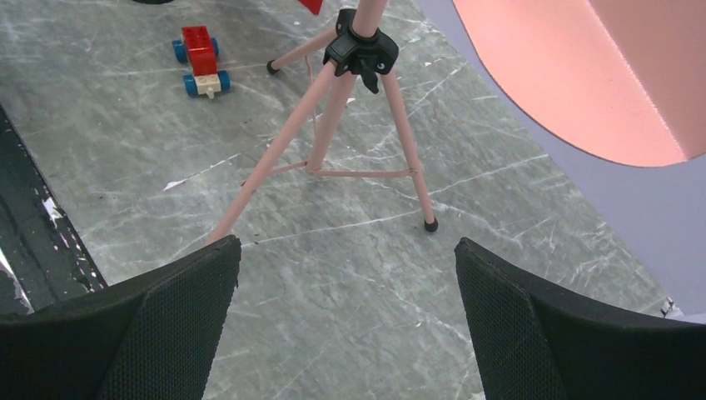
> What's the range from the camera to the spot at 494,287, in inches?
Roughly 4.1 in.
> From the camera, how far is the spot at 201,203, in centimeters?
Its depth is about 46.9 cm.
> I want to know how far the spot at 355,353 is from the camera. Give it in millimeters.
451 mm or so.
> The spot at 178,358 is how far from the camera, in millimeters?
100 mm or so.
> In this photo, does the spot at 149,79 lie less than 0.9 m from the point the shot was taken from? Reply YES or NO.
YES
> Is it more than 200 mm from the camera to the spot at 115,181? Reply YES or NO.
YES
